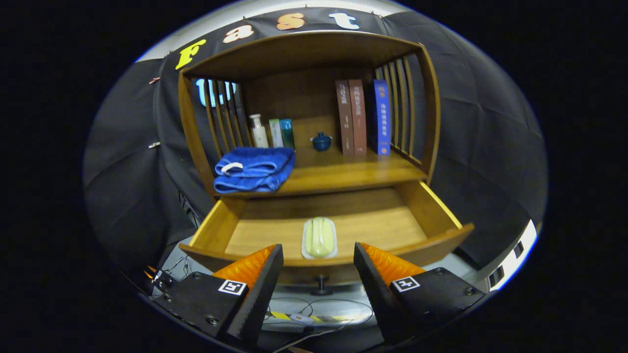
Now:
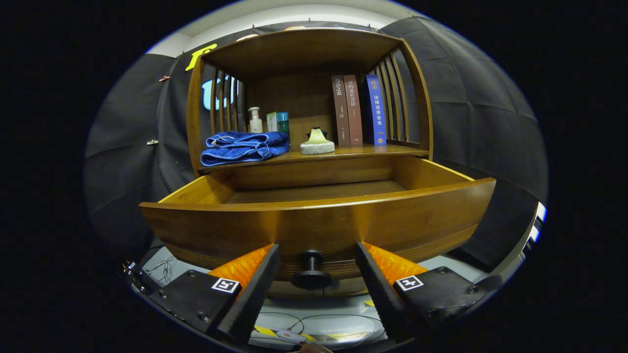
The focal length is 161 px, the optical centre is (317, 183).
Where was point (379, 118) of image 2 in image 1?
[385, 128]
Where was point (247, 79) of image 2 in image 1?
[243, 79]
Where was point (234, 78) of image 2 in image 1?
[229, 82]
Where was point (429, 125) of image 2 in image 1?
[433, 153]
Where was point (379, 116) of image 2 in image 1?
[384, 126]
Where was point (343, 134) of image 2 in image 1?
[347, 144]
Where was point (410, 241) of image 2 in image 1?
hidden
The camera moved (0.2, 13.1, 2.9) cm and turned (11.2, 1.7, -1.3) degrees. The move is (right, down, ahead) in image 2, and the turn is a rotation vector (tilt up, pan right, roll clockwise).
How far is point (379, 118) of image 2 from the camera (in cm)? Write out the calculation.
Match in image 1: (385, 128)
Lens distortion: too large to triangulate
Estimated depth ~ 42.4 cm
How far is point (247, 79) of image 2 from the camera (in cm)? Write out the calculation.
Match in image 1: (243, 79)
Lens distortion: too large to triangulate
Estimated depth ~ 49.2 cm
